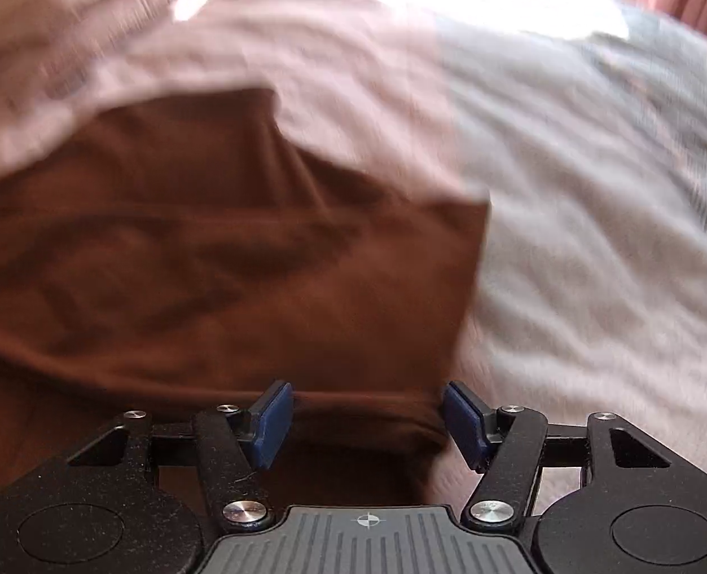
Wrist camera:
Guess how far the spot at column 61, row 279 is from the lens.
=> The depth is 211 millimetres.
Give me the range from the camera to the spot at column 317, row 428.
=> Approximately 150 millimetres.
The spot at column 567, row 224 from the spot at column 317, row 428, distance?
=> 209 millimetres
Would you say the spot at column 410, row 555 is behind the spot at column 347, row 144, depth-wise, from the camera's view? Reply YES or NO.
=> NO
